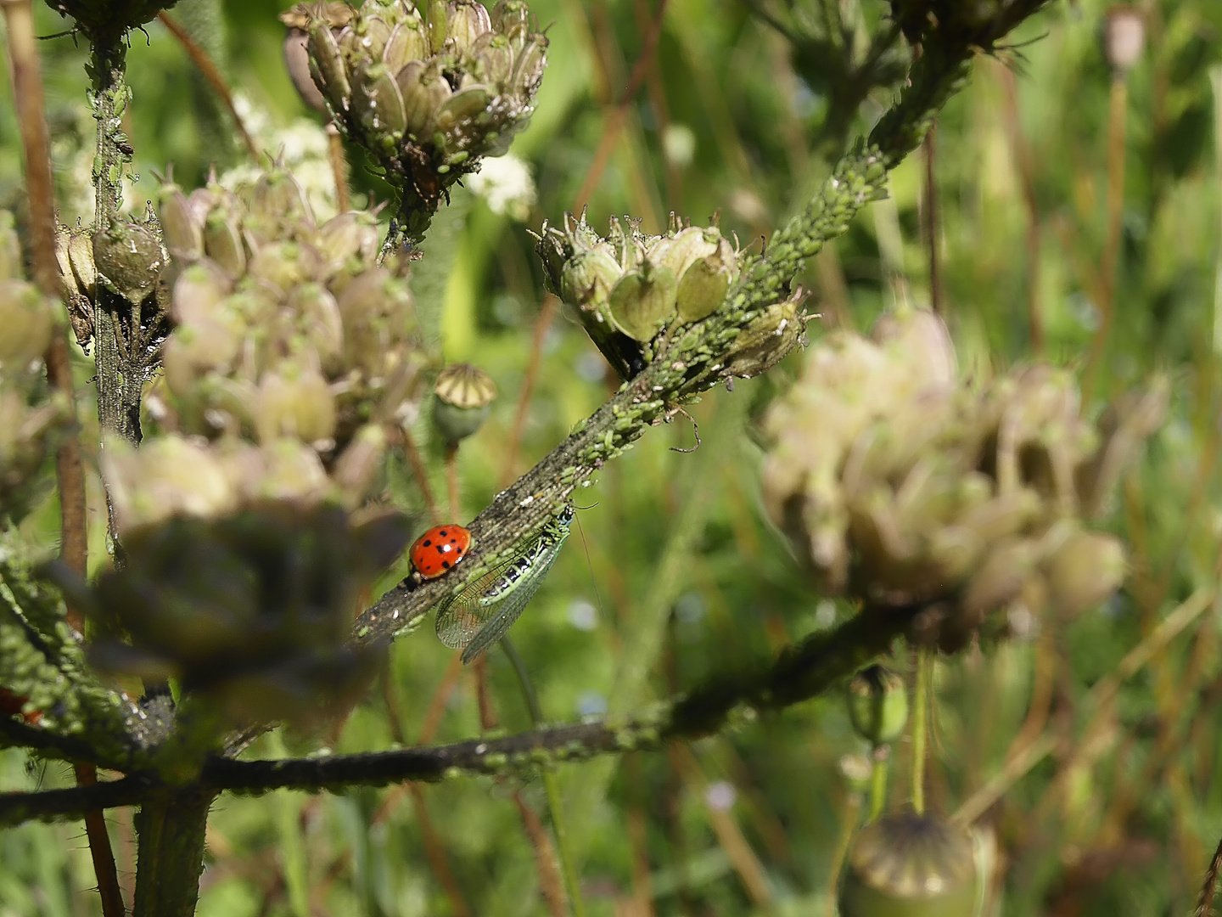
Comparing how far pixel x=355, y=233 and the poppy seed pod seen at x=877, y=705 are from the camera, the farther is the poppy seed pod seen at x=877, y=705.
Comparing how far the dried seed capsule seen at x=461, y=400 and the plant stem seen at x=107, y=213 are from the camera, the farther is the dried seed capsule.
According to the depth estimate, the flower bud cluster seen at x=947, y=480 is sixteen centimetres from the camera.
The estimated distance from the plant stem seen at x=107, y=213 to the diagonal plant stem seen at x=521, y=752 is nine centimetres.
